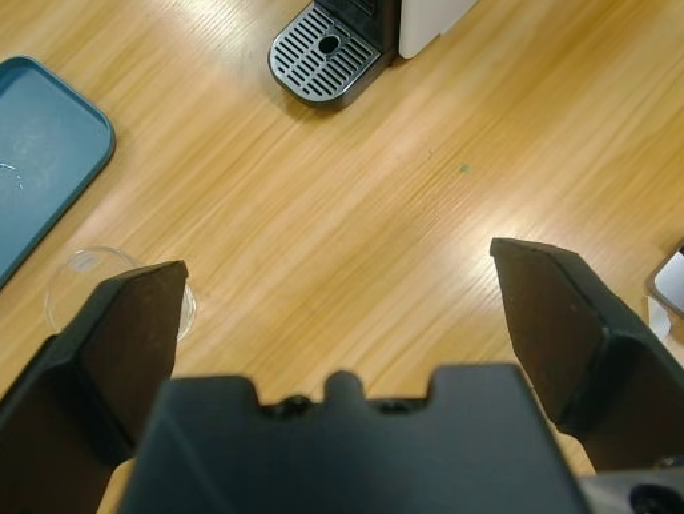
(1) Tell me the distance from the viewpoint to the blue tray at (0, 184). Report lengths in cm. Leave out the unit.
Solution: 38.5
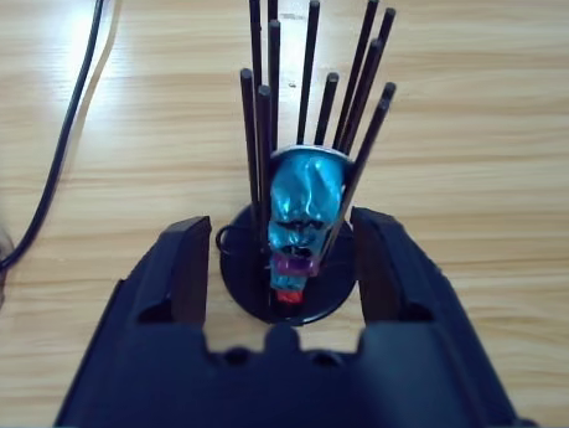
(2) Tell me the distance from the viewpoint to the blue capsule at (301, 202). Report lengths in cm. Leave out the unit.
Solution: 13.4
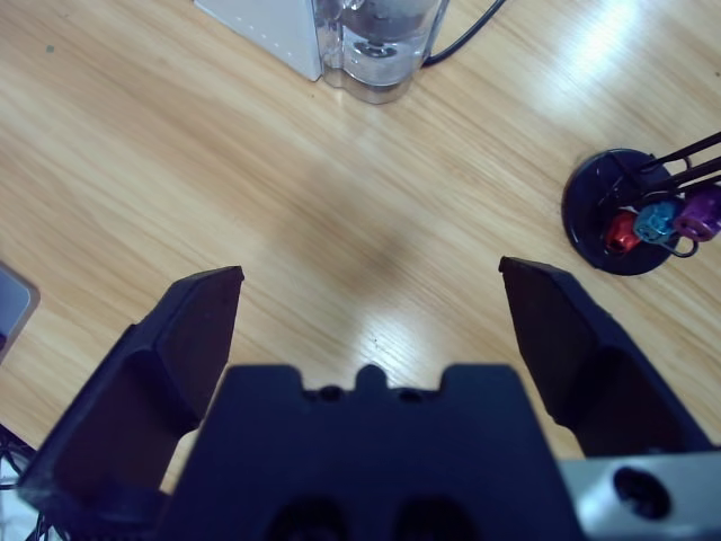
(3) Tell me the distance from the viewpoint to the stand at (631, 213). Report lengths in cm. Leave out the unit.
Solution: 25.4
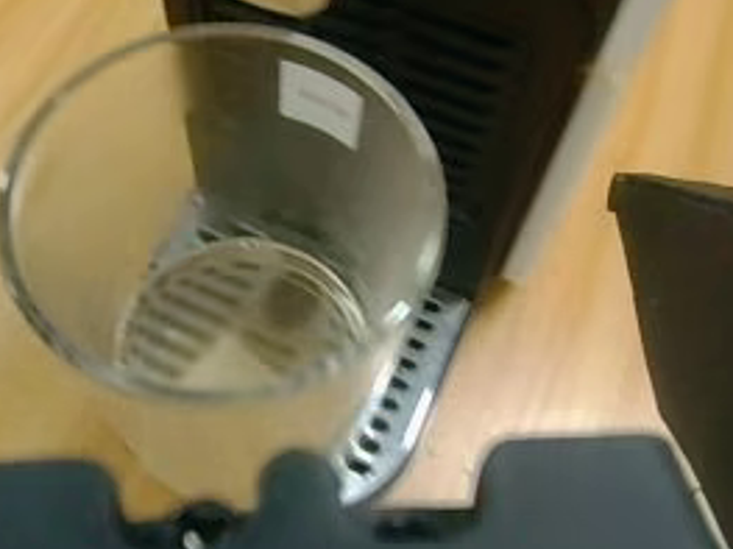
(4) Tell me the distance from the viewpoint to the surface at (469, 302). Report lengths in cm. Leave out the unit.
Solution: 22.1
